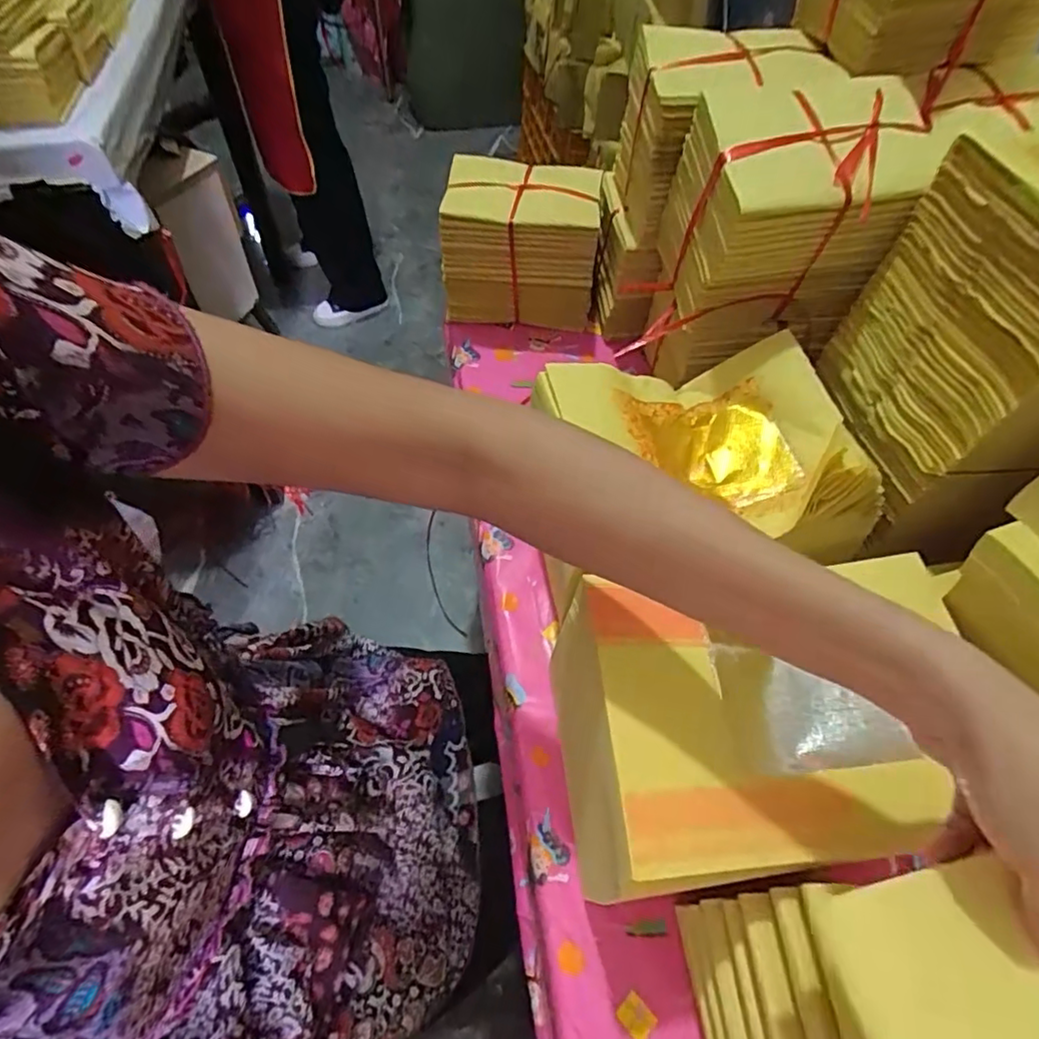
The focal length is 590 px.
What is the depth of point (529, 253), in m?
0.606
